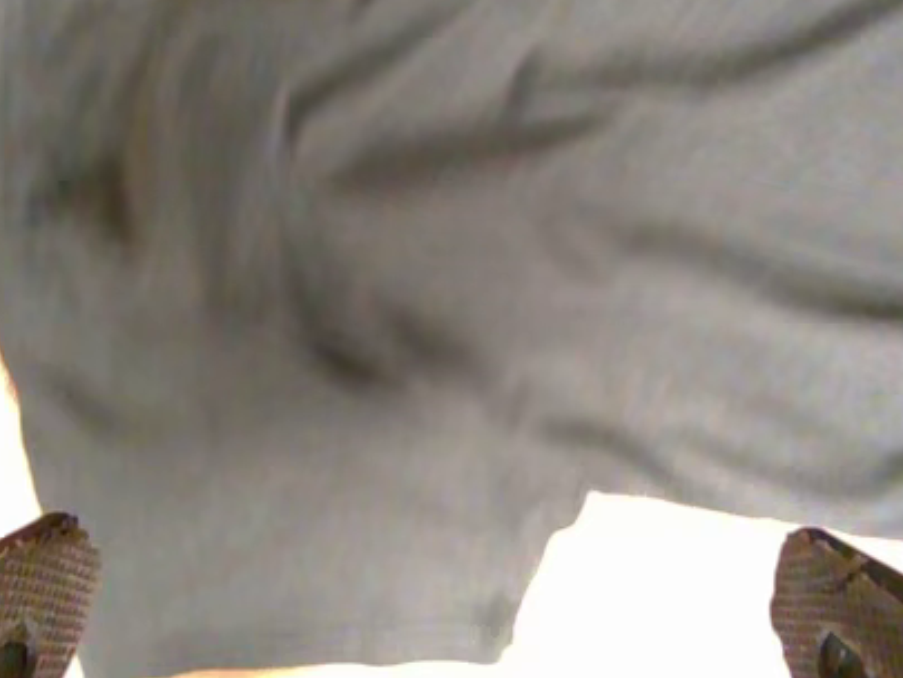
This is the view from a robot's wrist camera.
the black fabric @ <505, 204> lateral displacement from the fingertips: right by 2.0 centimeters
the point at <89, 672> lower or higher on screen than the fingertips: lower
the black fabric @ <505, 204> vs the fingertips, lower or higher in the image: higher
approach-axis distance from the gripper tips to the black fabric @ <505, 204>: 12.2 centimeters
